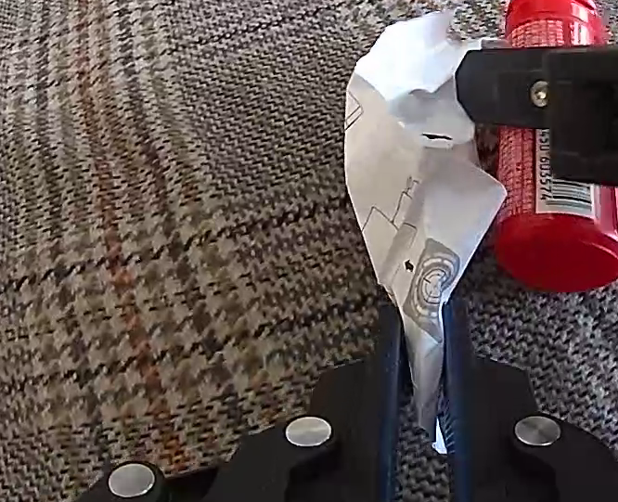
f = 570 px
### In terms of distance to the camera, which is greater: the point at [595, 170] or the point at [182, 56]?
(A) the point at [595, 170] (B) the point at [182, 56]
B

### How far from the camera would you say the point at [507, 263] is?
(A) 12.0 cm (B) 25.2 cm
A

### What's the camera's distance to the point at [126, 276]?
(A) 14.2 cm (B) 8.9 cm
A

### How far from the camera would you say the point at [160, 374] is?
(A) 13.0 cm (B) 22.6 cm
A

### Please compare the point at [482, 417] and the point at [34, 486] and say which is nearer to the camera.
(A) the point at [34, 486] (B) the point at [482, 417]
B

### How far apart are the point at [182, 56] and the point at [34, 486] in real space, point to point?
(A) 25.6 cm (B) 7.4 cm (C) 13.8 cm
C

